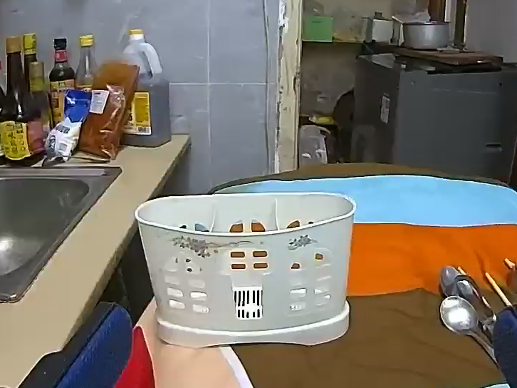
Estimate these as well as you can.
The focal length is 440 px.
The width across the white plastic utensil caddy at column 239, row 265 works out to 0.173 meters.
Checking the white plastic utensil caddy at column 239, row 265 against the spoon at column 456, row 314, the farther from the camera turns out to be the spoon.
